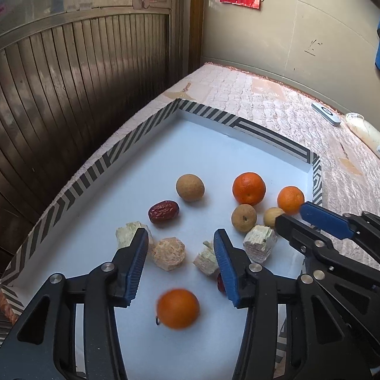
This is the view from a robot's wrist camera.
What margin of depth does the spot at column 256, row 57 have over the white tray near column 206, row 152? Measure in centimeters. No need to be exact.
The spot at column 256, row 57 is more remote from the camera than the white tray near column 206, row 152 by 34cm.
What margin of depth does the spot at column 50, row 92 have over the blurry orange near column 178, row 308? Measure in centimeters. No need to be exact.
The spot at column 50, row 92 is more remote from the camera than the blurry orange near column 178, row 308 by 9cm.
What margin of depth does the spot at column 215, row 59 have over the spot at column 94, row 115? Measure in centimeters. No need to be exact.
The spot at column 215, row 59 is more remote from the camera than the spot at column 94, row 115 by 32cm.
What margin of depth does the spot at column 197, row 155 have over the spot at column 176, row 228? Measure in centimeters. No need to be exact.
The spot at column 197, row 155 is more remote from the camera than the spot at column 176, row 228 by 6cm.
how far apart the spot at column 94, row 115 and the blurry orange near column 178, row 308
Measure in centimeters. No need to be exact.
The blurry orange near column 178, row 308 lies at a distance from the spot at column 94, row 115 of about 38cm.
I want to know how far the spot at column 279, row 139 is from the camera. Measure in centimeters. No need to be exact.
In camera coordinates, the spot at column 279, row 139 has a depth of 22cm.
